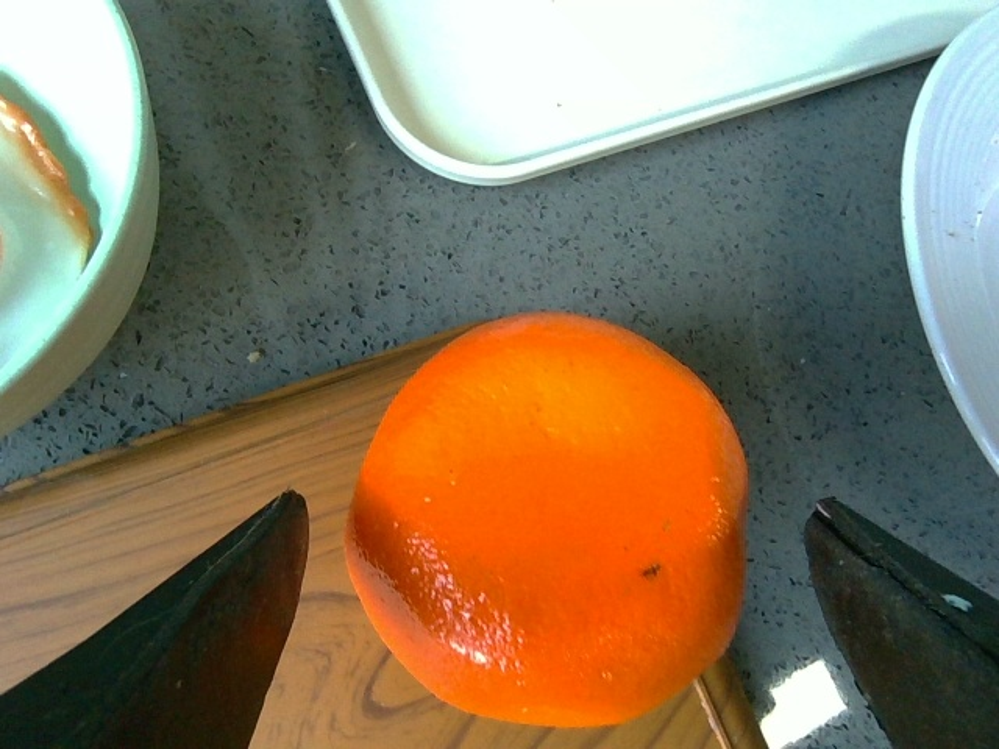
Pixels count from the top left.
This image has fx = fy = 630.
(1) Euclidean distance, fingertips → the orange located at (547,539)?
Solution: About 0.5 inches
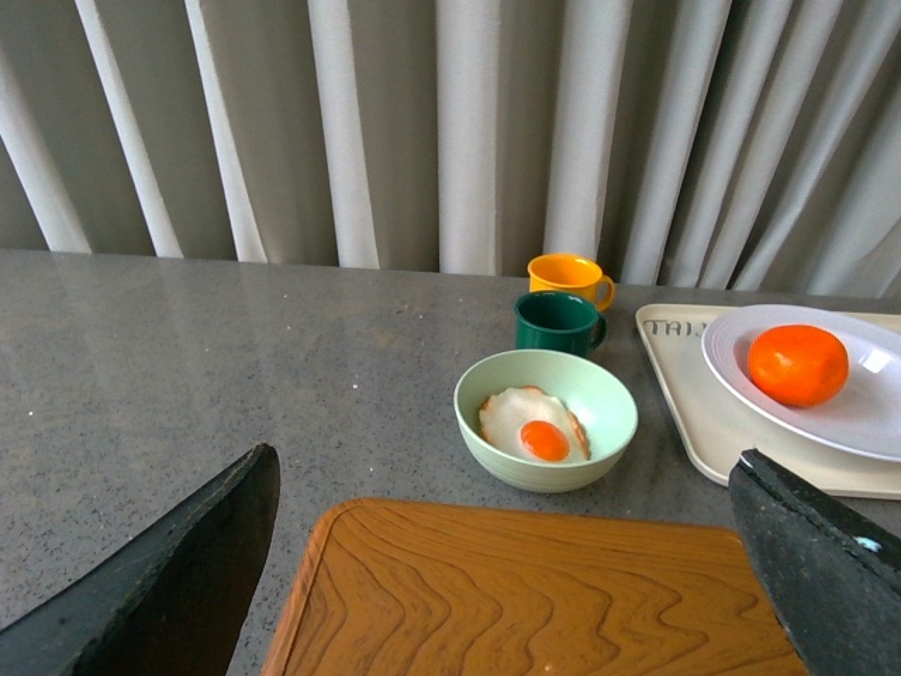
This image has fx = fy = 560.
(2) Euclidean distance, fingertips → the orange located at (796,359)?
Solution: About 17.6 inches
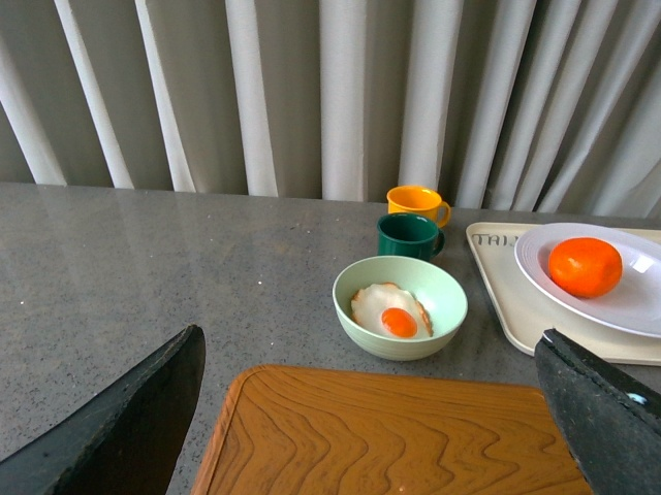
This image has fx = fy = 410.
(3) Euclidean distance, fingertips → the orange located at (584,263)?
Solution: About 17.6 inches
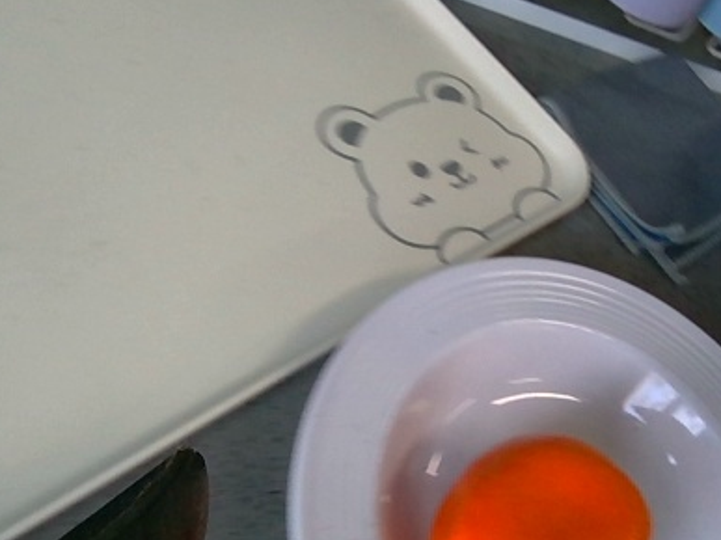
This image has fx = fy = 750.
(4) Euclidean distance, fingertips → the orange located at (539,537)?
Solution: About 5.5 inches
